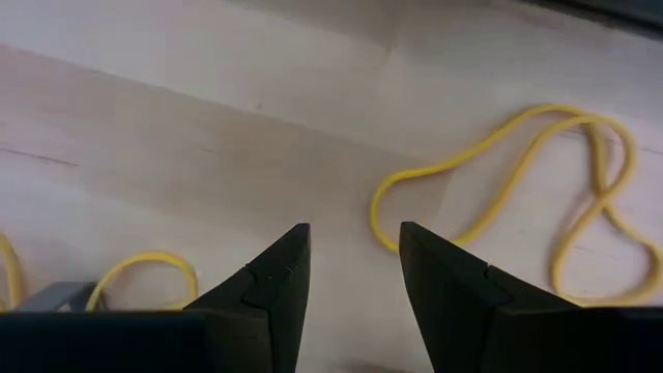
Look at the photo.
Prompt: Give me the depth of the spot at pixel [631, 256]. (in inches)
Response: About 4.7 in.

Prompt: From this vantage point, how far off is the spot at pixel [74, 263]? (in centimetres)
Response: About 13.4 cm.

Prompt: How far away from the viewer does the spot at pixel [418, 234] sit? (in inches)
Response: About 3.8 in.

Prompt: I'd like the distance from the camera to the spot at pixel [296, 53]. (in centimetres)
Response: About 10.8 cm.

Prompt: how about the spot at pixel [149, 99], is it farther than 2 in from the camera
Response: Yes.

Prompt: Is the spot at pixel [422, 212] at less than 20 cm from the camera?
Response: Yes.

